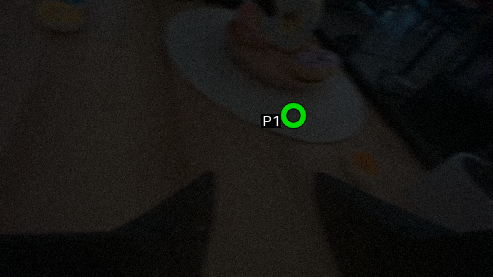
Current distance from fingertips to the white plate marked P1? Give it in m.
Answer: 0.263 m
